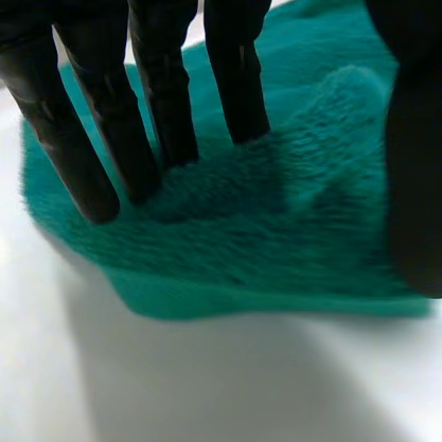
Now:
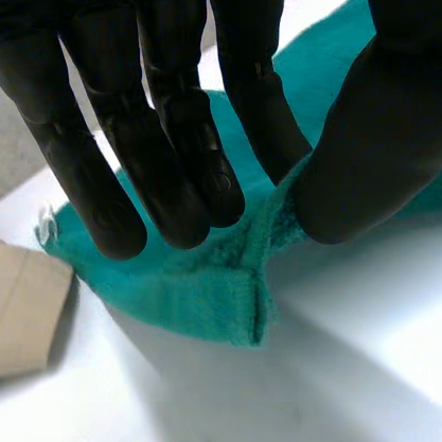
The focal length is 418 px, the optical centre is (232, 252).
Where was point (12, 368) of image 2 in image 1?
out of view
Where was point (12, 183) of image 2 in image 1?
out of view
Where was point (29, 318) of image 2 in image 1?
out of view
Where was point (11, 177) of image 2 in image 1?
out of view
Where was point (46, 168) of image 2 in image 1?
out of view
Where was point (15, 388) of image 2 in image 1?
out of view
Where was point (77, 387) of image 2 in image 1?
out of view
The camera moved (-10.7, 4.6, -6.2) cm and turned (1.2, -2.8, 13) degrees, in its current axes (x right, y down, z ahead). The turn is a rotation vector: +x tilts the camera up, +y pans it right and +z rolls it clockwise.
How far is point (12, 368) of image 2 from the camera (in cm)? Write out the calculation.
Same point in image 1: out of view, so can't triangulate
Depth by eye ≈ 24.4 cm
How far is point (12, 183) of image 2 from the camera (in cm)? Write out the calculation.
Same point in image 1: out of view, so can't triangulate
Depth by eye ≈ 61.9 cm
